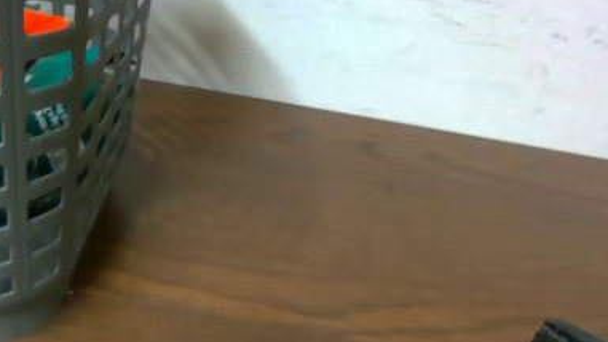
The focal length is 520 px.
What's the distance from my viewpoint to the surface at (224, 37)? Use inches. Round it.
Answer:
Maybe 23 inches.
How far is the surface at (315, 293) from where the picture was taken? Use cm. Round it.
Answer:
It's roughly 36 centimeters from the lens.
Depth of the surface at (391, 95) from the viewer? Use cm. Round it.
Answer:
About 63 centimeters from the camera.
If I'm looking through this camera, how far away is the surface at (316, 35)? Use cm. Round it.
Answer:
Around 59 centimeters.
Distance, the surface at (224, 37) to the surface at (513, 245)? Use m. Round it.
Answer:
Straight line: 0.37 meters.
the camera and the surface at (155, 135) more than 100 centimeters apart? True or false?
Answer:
False.
